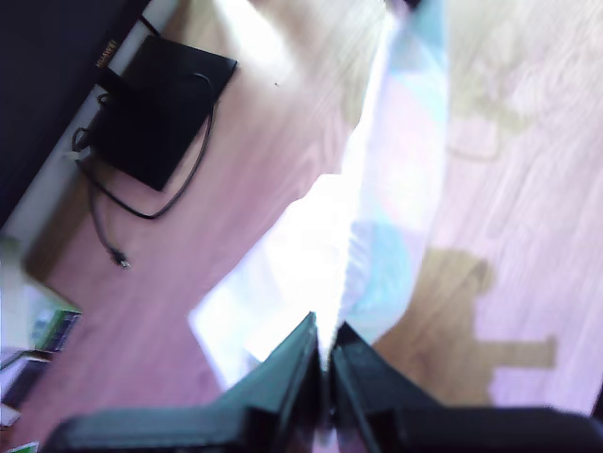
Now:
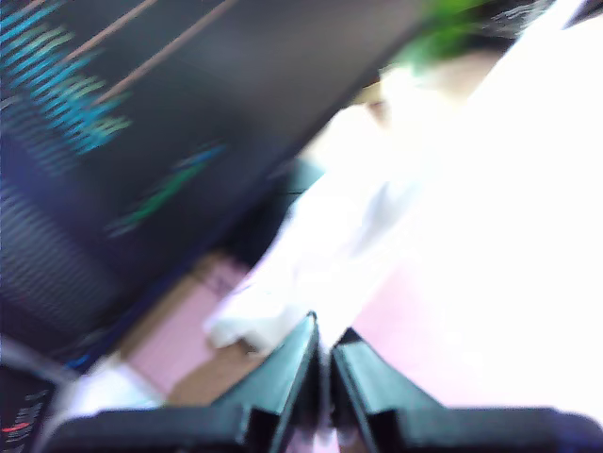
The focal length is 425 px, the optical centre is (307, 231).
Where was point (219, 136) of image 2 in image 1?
out of view
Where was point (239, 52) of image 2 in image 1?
out of view
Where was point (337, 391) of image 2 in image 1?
on the gripper
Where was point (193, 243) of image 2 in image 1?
[28, 152]
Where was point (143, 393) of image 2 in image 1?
[46, 303]
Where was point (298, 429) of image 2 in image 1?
on the gripper
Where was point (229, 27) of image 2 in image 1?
out of view
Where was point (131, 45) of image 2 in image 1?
out of view
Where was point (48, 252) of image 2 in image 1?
out of view
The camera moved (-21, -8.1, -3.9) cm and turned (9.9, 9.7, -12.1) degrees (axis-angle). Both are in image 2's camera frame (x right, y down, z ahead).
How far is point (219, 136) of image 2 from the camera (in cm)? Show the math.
Match in image 1: out of view, so can't triangulate
Estimated depth ≈ 37.6 cm
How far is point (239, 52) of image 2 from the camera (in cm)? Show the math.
Match in image 1: out of view, so can't triangulate
Estimated depth ≈ 35.5 cm
